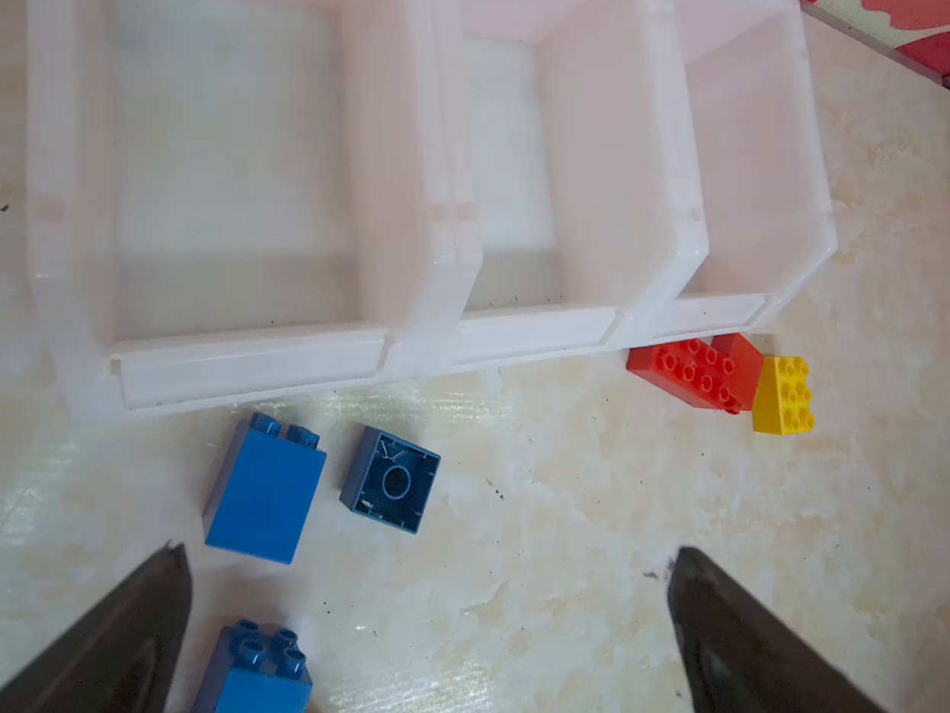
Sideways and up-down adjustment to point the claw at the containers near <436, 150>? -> 2 mm to the right and 46 mm up, roughly.
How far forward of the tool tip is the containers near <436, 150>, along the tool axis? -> 114 mm forward.
